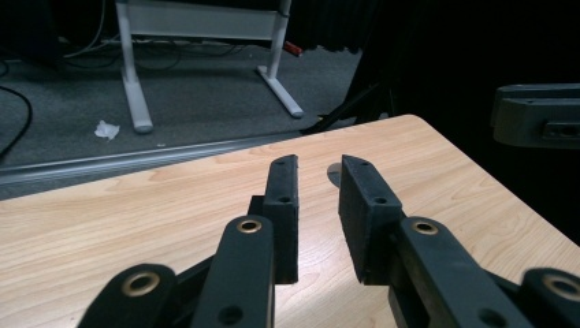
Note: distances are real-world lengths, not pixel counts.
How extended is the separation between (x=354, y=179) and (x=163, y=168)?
0.286 metres

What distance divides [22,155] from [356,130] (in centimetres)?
118.7

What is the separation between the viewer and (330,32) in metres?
2.218

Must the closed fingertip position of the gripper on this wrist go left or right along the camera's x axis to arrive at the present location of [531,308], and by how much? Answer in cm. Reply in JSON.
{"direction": "right", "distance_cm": 3.4}

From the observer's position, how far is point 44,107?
1218 millimetres

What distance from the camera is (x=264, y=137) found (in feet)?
4.574

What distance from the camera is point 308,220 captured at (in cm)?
32.4

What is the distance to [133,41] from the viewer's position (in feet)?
5.639

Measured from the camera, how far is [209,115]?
4.649 ft

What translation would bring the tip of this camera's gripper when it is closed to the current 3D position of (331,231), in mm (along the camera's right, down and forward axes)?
(36, 67, 209)

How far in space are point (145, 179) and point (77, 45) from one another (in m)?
1.685

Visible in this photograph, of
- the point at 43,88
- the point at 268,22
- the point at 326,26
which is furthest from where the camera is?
the point at 326,26

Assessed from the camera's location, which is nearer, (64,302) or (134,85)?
(64,302)

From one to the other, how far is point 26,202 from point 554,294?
1.152 ft

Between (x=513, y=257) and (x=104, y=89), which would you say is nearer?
(x=513, y=257)

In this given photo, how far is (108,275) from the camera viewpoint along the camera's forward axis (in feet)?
0.778

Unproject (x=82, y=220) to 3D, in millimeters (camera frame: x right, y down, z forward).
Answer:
(-185, 51, 263)

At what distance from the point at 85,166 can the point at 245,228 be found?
3.993ft

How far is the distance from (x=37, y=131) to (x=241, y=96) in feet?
2.900

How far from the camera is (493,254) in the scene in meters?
0.354

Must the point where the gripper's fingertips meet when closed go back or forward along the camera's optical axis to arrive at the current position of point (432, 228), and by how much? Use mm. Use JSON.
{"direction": "back", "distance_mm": 45}

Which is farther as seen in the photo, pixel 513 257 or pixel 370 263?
pixel 513 257

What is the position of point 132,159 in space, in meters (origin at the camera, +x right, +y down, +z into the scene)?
(-0.591, -0.016, 1.112)

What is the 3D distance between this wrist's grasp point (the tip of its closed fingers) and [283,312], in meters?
0.183

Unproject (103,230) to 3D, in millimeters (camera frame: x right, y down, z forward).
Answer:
(-165, 60, 262)

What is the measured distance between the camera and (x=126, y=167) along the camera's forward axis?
109.2 centimetres

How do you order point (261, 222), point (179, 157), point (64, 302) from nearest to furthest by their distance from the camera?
point (261, 222) < point (64, 302) < point (179, 157)
